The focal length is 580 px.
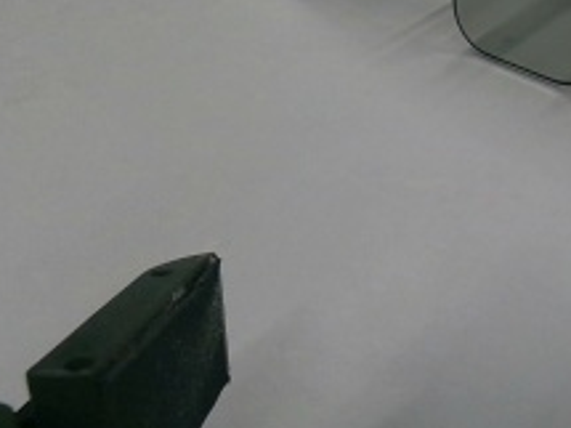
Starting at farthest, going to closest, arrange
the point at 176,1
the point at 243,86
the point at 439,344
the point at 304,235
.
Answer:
the point at 176,1 → the point at 243,86 → the point at 304,235 → the point at 439,344

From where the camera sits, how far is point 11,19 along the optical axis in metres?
0.32

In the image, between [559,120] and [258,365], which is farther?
[559,120]

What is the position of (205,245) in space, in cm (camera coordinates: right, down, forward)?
(-2.2, 0.9, 17.2)

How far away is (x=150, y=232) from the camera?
0.18m

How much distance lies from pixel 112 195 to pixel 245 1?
0.13 metres

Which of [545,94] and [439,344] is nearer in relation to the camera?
[439,344]

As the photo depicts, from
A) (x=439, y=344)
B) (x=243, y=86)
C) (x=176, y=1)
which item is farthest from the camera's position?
(x=176, y=1)

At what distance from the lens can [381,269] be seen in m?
0.15

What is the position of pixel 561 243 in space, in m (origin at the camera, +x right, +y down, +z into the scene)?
(0.072, 0.007, 0.141)

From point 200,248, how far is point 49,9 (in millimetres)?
204

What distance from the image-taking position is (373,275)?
0.15m

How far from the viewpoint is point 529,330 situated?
0.13 metres

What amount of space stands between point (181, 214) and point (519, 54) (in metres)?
0.13

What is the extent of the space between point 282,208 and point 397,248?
0.04 meters

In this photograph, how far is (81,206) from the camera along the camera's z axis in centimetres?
19.7

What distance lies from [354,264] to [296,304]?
19 millimetres

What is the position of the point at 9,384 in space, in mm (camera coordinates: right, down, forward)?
(-67, 42, 152)

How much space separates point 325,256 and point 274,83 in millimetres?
93

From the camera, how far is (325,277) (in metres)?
0.15

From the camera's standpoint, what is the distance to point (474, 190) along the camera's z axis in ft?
0.53

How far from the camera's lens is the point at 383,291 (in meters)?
0.14
